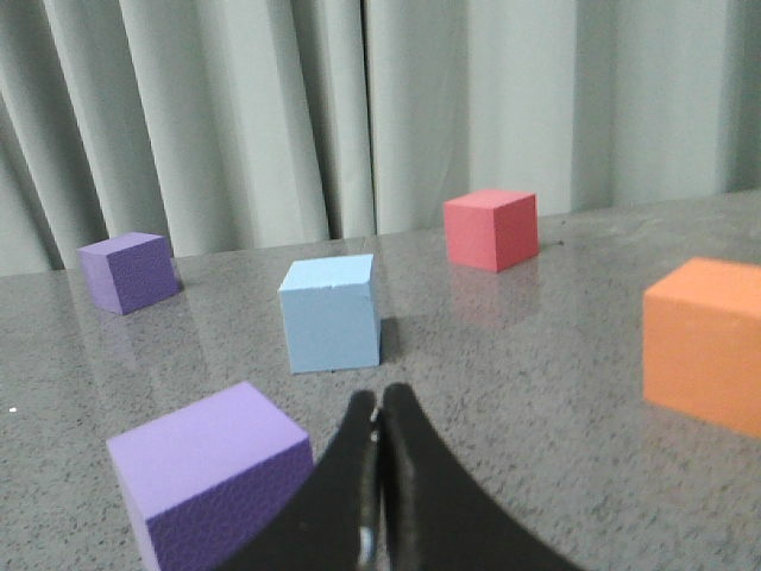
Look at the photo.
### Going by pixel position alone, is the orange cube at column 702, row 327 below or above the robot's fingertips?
above

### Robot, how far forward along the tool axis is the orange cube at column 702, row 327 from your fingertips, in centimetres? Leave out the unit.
15.7

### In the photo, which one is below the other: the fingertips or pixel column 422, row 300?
the fingertips

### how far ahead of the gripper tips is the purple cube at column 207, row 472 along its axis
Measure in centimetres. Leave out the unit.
7.0

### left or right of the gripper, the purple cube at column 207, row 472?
left

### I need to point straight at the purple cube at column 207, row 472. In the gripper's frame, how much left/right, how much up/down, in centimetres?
left: 6.3 and down: 6.8

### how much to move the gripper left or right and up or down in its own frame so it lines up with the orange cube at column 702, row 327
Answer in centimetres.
right: 15.0 and down: 5.3

